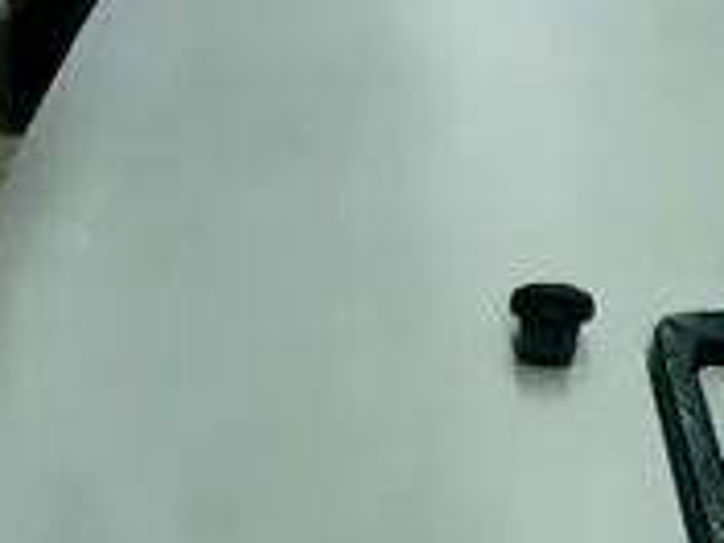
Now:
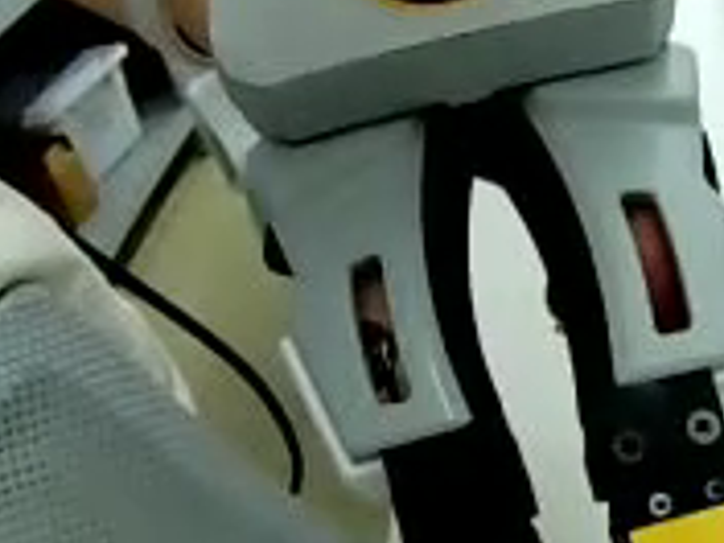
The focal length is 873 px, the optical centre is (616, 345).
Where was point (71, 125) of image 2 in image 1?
out of view
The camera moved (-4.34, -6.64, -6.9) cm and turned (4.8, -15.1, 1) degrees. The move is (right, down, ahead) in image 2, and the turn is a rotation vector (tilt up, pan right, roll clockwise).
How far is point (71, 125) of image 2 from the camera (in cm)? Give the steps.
Same point in image 1: out of view, so can't triangulate
Depth ≈ 162.0 cm
